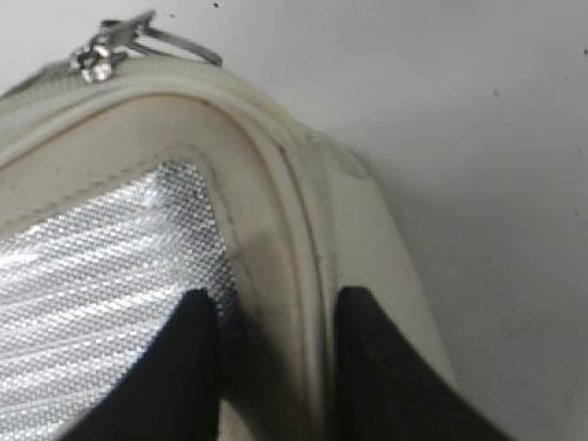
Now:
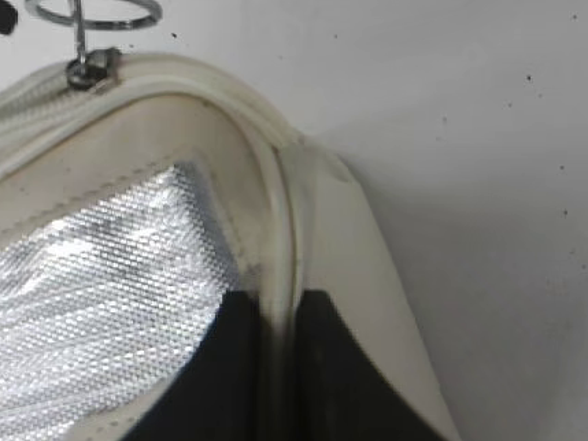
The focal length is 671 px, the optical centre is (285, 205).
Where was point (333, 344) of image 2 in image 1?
on the gripper
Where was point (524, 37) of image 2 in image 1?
[577, 13]
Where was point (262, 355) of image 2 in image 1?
on the gripper
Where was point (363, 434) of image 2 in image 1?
on the gripper
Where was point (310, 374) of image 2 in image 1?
on the gripper
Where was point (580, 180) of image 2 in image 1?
out of view
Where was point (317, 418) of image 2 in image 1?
on the gripper
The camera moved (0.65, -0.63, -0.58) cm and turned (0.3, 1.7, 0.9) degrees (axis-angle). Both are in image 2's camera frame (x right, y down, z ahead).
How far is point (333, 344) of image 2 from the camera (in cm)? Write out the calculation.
Same point in image 1: it moves with the camera, so can't triangulate
Depth by eye: about 9.6 cm
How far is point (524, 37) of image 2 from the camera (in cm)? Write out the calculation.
Same point in image 1: (577, 13)
Lens distortion: small
Corrected for the turn = (577, 13) rotated by (-0.3, -1.7, -0.9) degrees = (550, 15)
Shift in x = 550 - 524 = 26 px
Pixels from centre = 550 - 285 = 265 px
Depth = (focal length * move right - pixels from centre * move ahead) / shift = (671 * 0.65 - 265 * (-0.58)) / 26 = (436.15 - (-153.7)) / 26 = 589.85 / 26 = 22.7 cm
